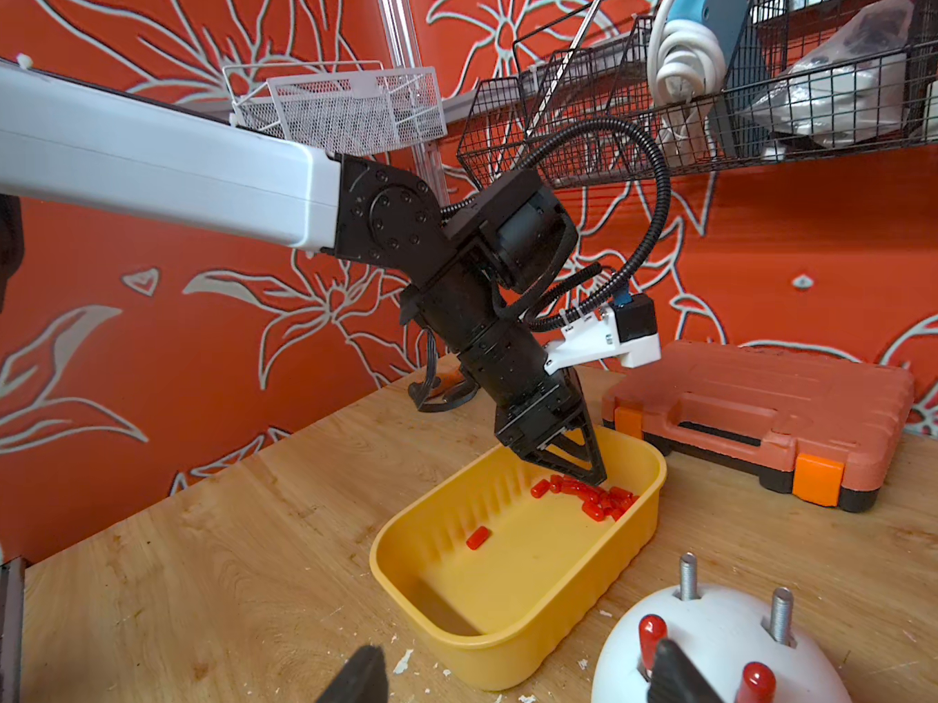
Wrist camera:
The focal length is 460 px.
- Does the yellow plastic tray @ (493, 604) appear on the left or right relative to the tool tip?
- Left, no doubt.
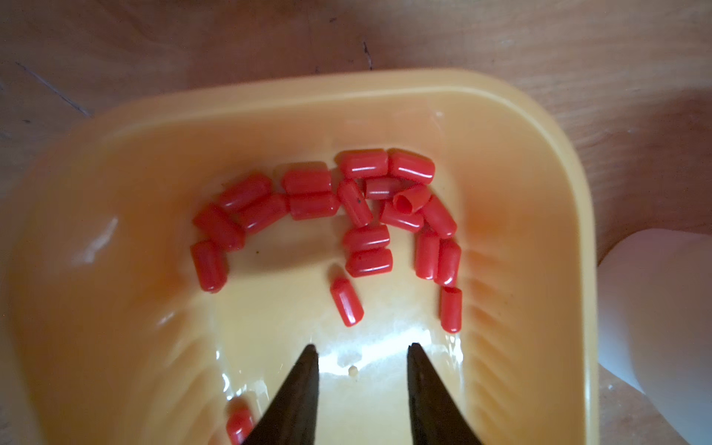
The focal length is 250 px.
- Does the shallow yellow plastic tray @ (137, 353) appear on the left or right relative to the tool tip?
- Left, no doubt.
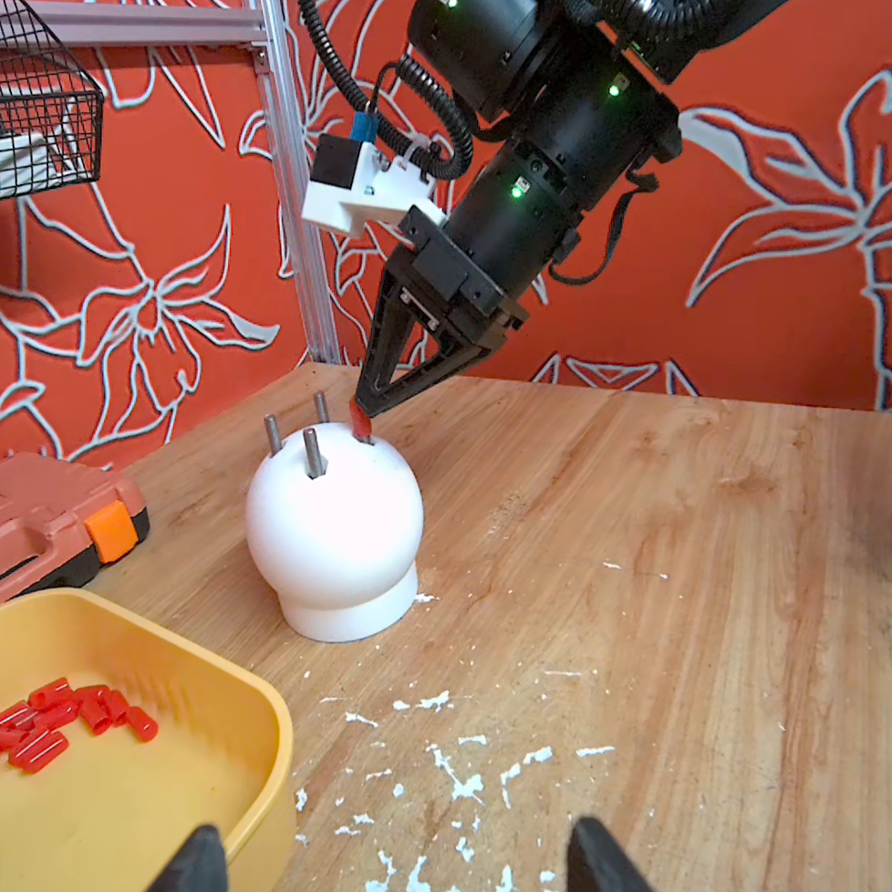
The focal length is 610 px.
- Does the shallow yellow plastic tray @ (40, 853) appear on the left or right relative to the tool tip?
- Left, no doubt.
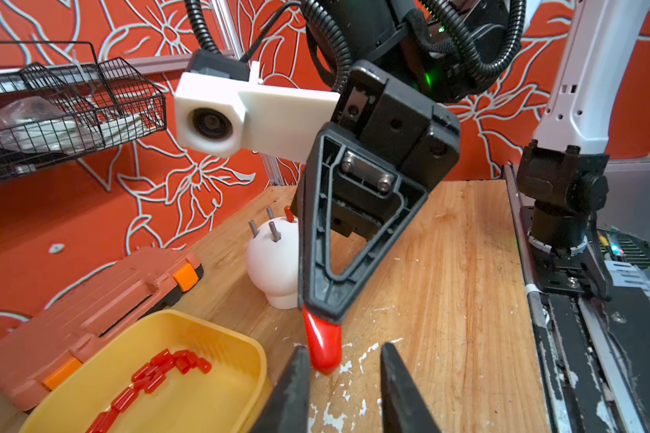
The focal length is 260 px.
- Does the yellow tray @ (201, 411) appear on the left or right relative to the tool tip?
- Left, no doubt.
